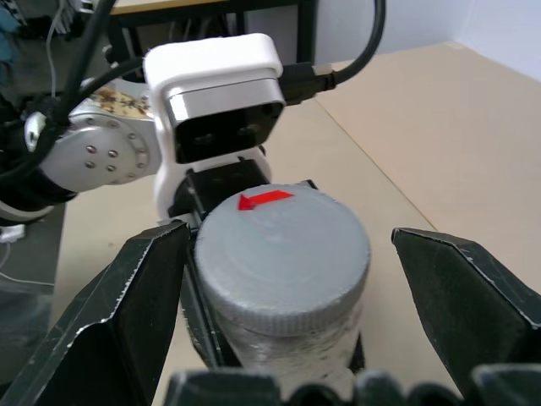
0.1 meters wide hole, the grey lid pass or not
yes

